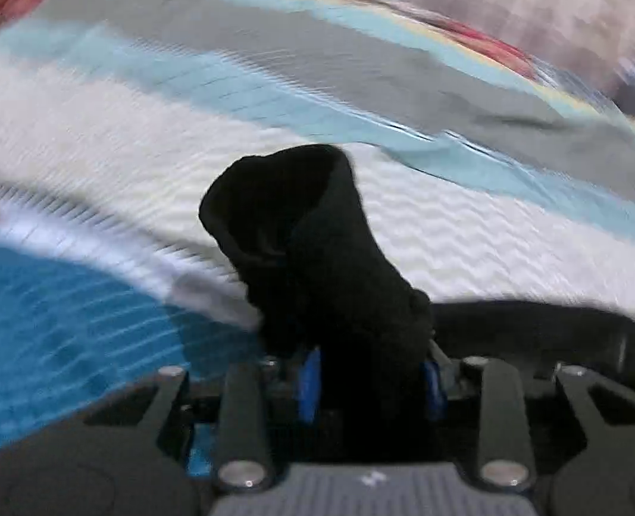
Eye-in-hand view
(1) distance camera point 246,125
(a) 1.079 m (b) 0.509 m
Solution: (b)
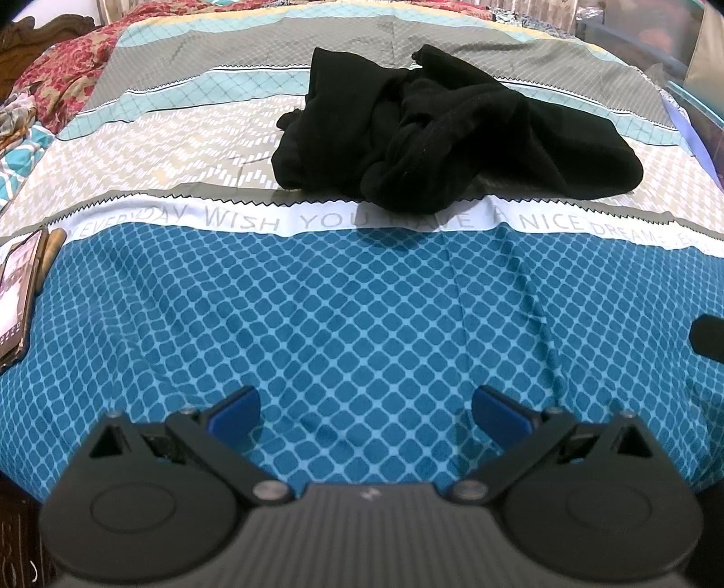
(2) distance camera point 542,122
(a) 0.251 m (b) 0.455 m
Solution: (a)
